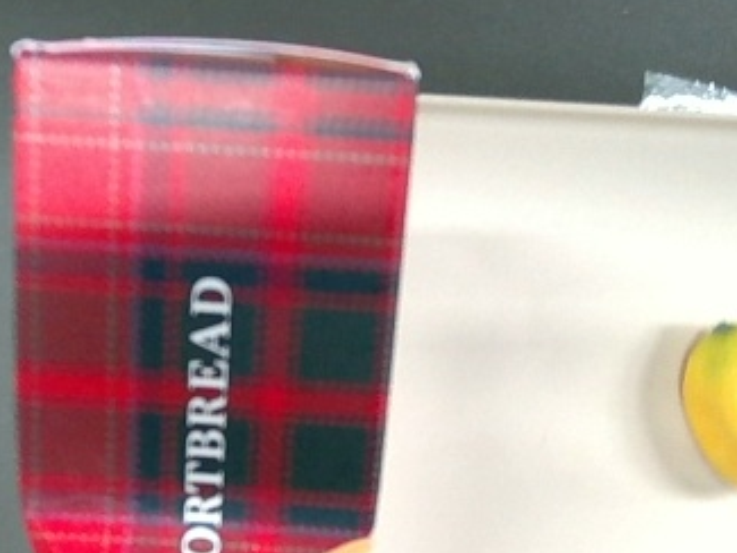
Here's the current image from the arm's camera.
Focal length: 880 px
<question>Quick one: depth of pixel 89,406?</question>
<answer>Along the camera's viewing axis, pixel 89,406 is 9 cm out.</answer>
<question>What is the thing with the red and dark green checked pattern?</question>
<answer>It is a package of shortbread.</answer>
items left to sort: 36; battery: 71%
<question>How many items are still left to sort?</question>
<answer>There are 36 items left to sort.</answer>
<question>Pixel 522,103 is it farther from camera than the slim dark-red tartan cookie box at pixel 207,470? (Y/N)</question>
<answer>Y</answer>
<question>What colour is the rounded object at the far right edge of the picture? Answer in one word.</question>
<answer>Yellow</answer>
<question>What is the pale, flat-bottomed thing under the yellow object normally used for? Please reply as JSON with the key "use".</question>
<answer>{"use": "holding or carrying items"}</answer>
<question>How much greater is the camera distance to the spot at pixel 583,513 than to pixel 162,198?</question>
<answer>The spot at pixel 583,513 is more remote from the camera than pixel 162,198 by 31 cm.</answer>
